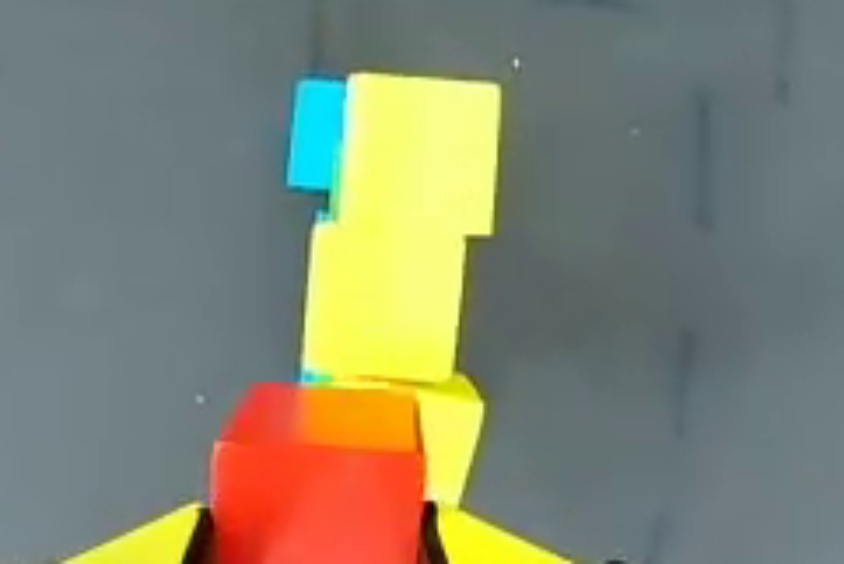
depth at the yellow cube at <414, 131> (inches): 5.6
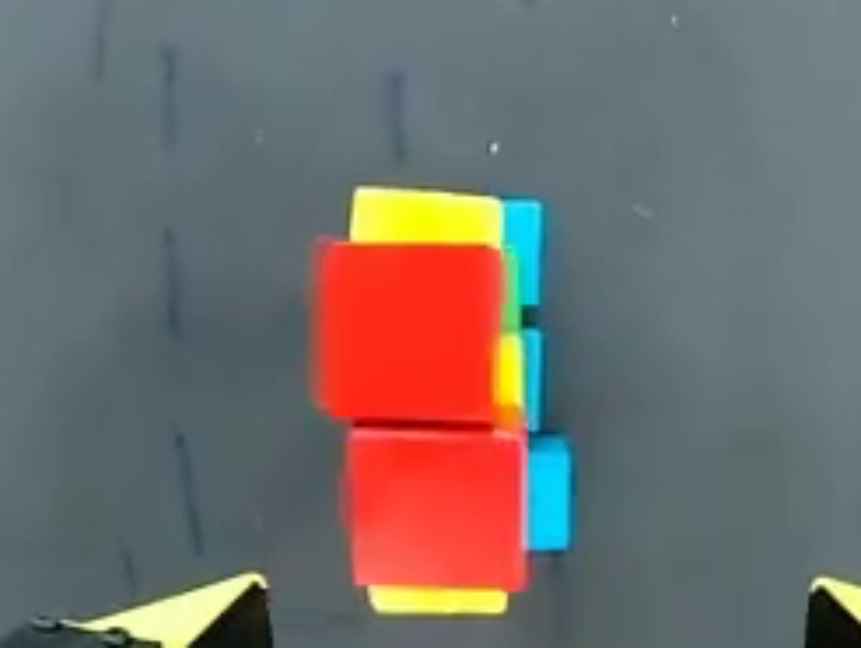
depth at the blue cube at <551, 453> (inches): 8.5
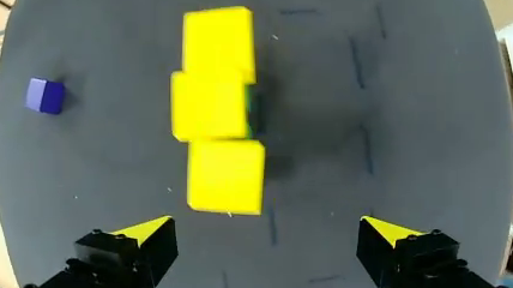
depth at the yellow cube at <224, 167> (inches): 4.1
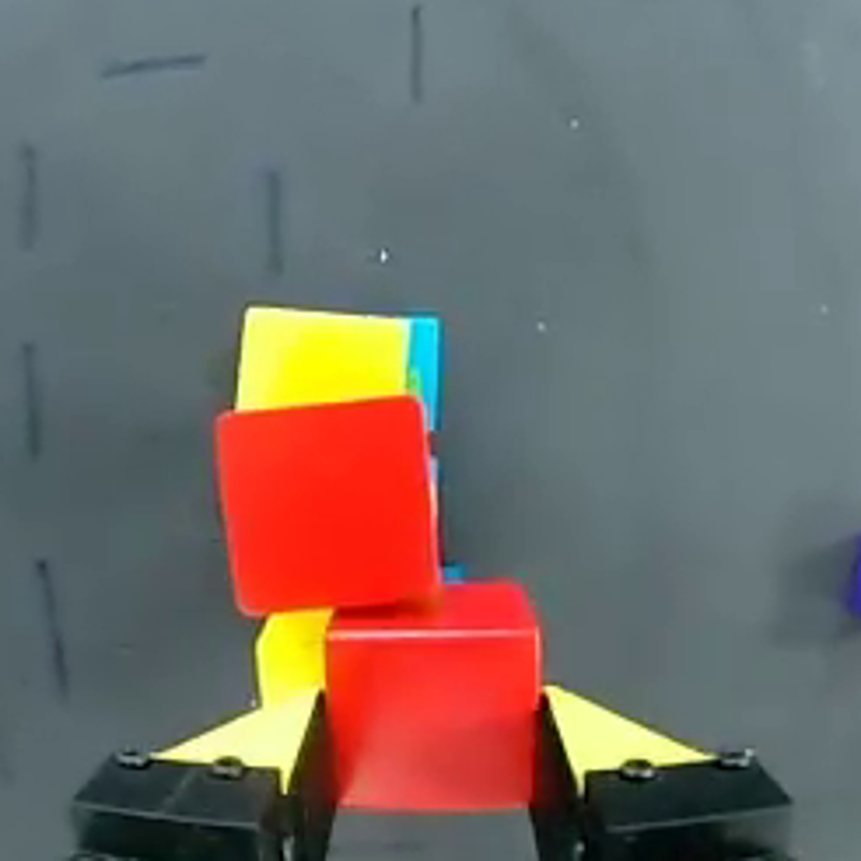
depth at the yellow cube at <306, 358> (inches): 5.2
